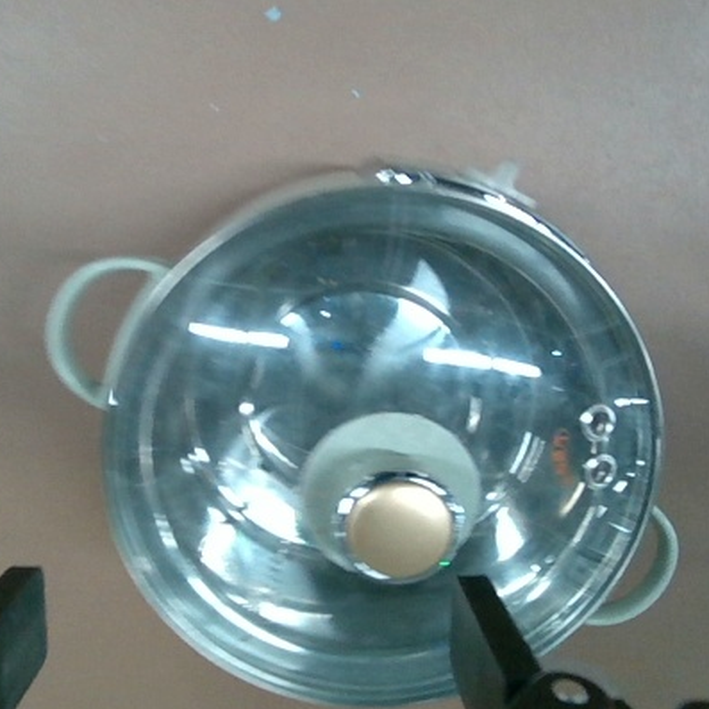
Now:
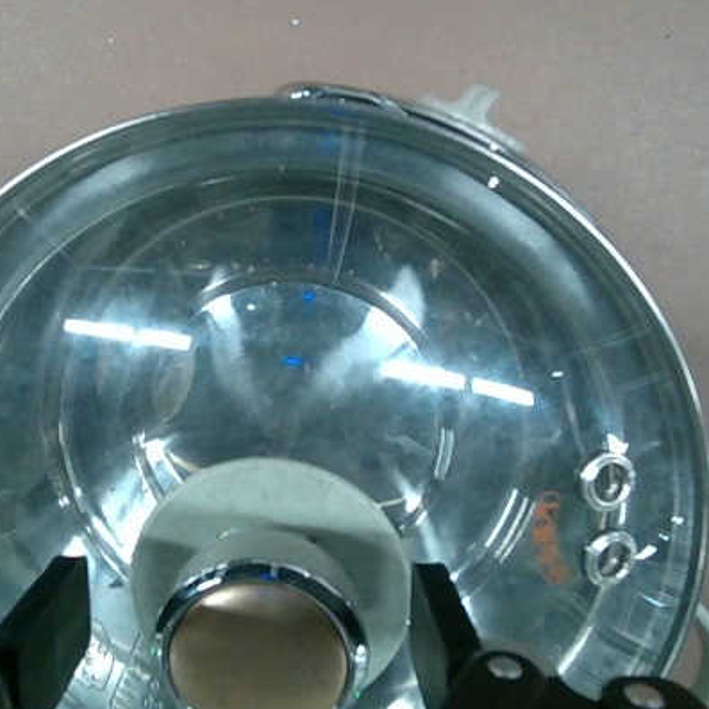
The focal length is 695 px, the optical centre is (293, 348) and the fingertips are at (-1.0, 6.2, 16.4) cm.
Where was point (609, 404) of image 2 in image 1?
[596, 374]
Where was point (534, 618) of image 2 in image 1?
[553, 511]
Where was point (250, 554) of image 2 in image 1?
[388, 468]
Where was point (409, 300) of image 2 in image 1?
[447, 302]
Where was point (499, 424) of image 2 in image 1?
[515, 388]
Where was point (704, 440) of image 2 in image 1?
[657, 396]
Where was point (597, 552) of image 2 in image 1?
[590, 468]
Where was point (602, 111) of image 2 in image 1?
[585, 159]
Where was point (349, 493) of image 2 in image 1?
[443, 433]
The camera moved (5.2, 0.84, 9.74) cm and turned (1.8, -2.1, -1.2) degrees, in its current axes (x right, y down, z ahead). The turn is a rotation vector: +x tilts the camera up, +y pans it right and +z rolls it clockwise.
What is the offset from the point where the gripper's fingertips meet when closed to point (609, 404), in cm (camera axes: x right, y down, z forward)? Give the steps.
Match in image 1: (596, 374)
Lens distortion: small, but there's too little parallax to triangulate reliably
Depth by eye ≈ 18.5 cm
Right of the camera = (x - centre x) · depth / focal length = (609 - 293) · 18.5 / 695 = 8.4 cm
Down from the camera = (y - centre y) · depth / focal length = (404 - 348) · 18.5 / 695 = 1.5 cm
Offset = (right, down, depth) - fingertips = (8.4, 1.5, 18.5) - (-1.0, 6.2, 16.4) = (9.4, -4.7, 2.1) cm
If I closed now, would that point be between the fingertips? no
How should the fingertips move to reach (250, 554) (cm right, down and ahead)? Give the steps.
Match in image 1: (388, 468)
Lens distortion: small
Corrected for the turn = (388, 468) rotated by (-1.8, 2.1, 1.2) degrees = (412, 494)
Shift in x = 412 - 250 = 162 px
Pixels from centre = 412 - 293 = 119 px
Depth = (focal length · move right - pixels from centre · move ahead) / shift = (695 · 5.2 - 119 · 9.74) / 162 = (3614 - 1159.06) / 162 = 2454.94 / 162 = 15.2 cm
Right of the camera = (x - centre x) · depth / focal length = (250 - 293) · 15.2 / 695 = -0.9 cm
Down from the camera = (y - centre y) · depth / focal length = (554 - 348) · 15.2 / 695 = 4.5 cm
Offset = (right, down, depth) - fingertips = (-0.9, 4.5, 15.2) - (-1.0, 6.2, 16.4) = (0.1, -1.7, -1.2) cm
If I closed now, would that point be between the fingertips? no
